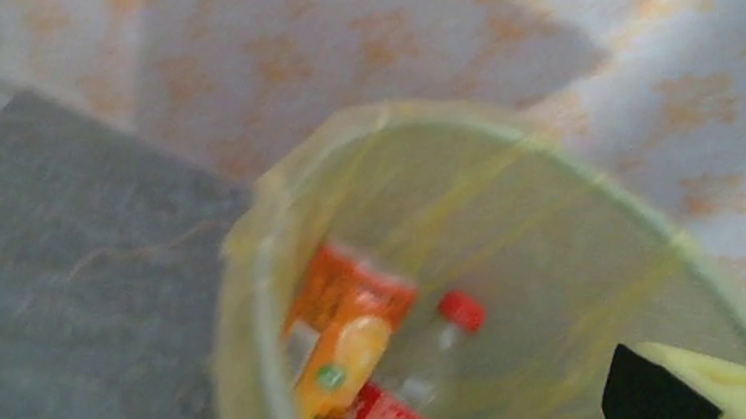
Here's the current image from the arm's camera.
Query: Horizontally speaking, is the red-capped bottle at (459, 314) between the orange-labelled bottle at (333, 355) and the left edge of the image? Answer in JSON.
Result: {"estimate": "no"}
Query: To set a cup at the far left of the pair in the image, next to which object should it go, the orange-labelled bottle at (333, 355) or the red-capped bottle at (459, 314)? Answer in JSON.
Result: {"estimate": "the orange-labelled bottle"}
